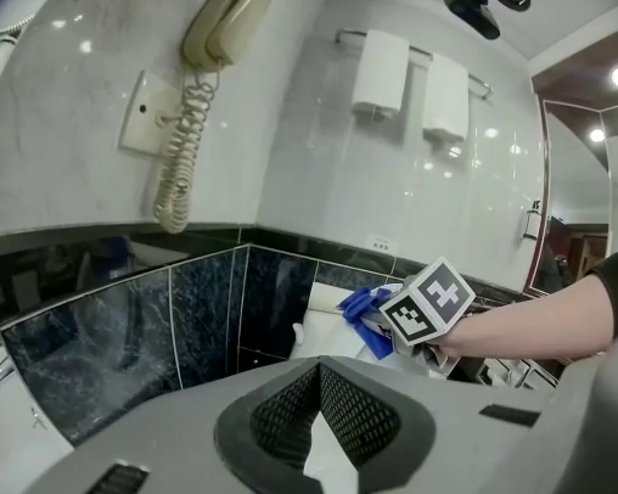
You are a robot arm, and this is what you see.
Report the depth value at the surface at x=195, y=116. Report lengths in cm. 17.1 centimetres
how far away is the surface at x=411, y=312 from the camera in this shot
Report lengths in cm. 17.8 centimetres
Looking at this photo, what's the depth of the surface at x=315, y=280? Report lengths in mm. 576 millimetres
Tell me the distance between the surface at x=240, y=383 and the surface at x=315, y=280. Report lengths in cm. 51.0 centimetres
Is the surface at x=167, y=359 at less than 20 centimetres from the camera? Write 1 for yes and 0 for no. 0
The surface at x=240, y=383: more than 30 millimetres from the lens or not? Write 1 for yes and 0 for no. 1
